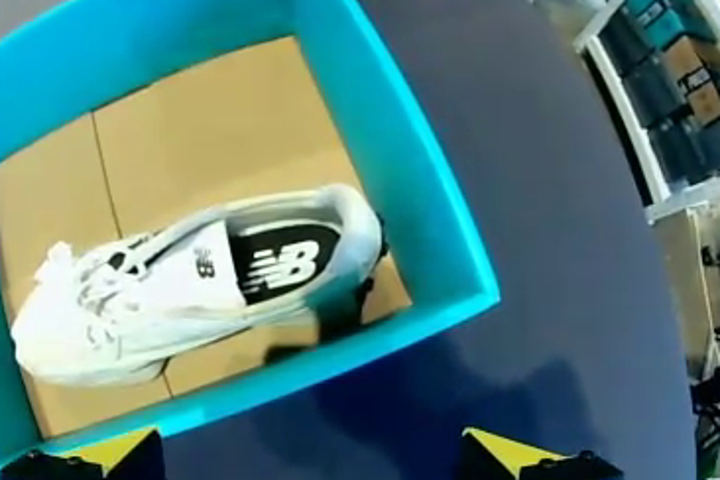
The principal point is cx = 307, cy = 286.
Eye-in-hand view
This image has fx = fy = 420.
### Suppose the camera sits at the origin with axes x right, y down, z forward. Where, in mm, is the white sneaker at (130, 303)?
-111, 11, 235

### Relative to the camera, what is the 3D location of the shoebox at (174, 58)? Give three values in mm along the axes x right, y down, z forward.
-127, -209, 325

